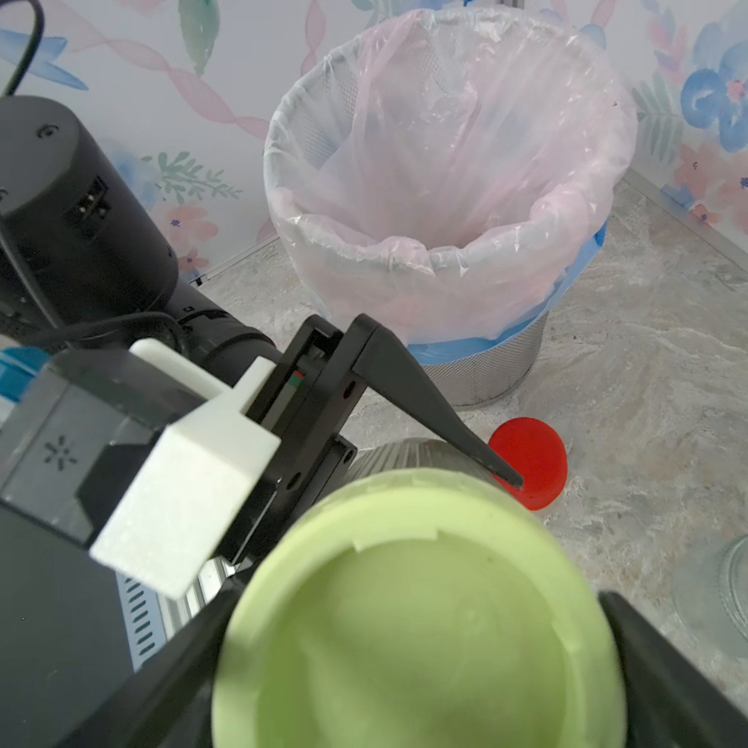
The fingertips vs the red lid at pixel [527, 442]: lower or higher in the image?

Lower.

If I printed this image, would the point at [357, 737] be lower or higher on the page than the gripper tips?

Lower.

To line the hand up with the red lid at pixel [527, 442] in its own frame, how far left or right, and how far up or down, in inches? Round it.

3 inches to the right, 5 inches down.

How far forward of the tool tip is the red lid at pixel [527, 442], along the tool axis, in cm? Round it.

23 centimeters.

